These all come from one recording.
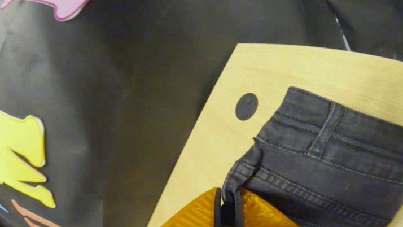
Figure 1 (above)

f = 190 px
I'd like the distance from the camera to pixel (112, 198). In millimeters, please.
360 millimeters
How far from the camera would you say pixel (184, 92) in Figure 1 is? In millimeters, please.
362 millimeters
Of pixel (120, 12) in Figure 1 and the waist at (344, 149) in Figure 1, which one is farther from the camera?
pixel (120, 12) in Figure 1
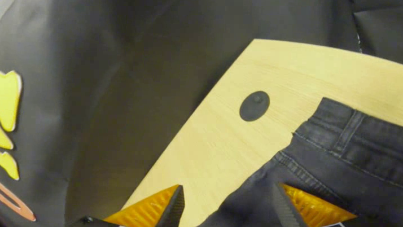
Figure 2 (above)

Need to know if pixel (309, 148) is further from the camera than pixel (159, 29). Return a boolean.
false
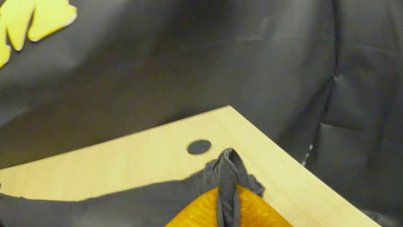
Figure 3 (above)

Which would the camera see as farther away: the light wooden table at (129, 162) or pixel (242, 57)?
pixel (242, 57)
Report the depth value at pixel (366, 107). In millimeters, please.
386 millimeters
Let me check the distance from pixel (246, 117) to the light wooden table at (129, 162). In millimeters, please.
319 millimeters
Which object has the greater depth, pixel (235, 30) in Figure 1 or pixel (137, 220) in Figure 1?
pixel (137, 220) in Figure 1
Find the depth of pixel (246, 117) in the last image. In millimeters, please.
475 millimeters
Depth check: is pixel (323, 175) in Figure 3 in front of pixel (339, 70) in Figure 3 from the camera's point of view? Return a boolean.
false
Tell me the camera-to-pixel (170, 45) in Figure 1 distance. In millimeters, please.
308 millimeters
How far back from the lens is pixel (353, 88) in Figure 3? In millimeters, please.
405 millimeters
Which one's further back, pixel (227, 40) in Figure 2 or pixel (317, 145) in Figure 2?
pixel (227, 40) in Figure 2
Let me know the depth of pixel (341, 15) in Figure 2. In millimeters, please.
292 millimeters
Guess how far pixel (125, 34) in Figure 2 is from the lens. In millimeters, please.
228 millimeters
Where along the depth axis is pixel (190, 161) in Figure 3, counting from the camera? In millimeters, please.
286 millimeters
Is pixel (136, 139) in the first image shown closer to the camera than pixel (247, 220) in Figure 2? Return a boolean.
false
